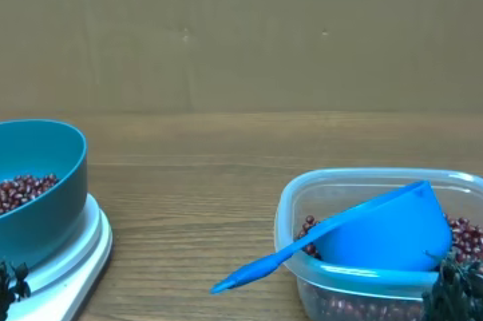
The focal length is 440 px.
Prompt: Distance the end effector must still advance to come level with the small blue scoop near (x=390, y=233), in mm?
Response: 132

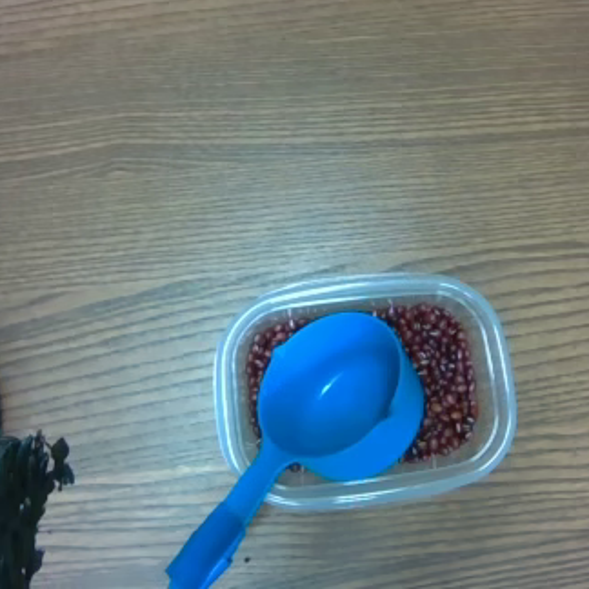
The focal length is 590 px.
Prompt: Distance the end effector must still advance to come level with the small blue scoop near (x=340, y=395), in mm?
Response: 160

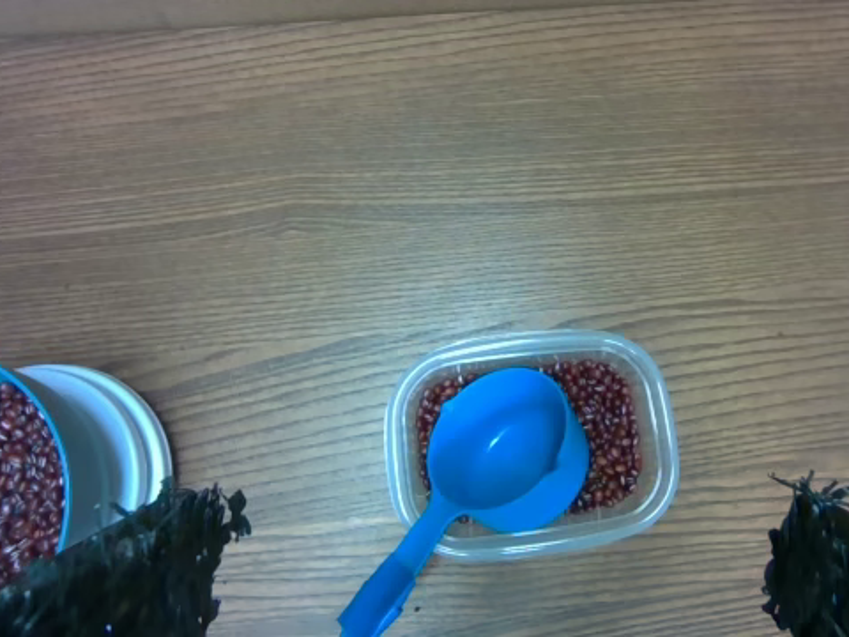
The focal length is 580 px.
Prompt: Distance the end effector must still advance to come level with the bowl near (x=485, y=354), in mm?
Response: 216

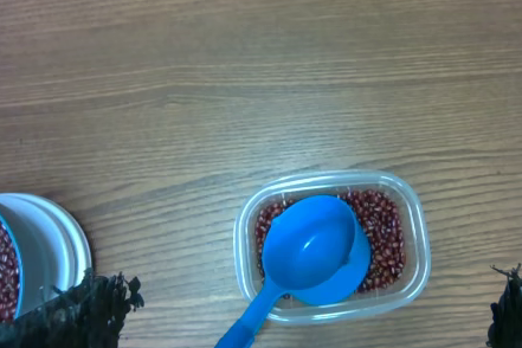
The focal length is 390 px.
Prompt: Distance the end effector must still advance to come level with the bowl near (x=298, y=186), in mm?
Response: 215

